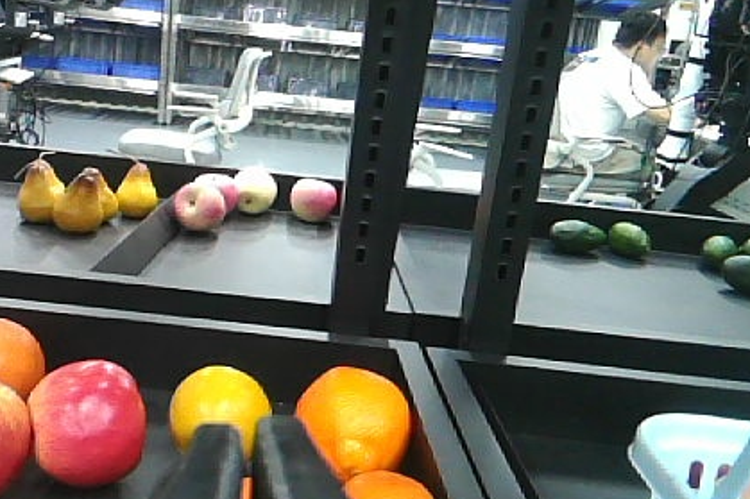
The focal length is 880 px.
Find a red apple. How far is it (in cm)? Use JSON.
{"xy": [86, 408], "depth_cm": 62.8}
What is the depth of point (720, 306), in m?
1.286
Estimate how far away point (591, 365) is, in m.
0.837
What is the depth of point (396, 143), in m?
0.817
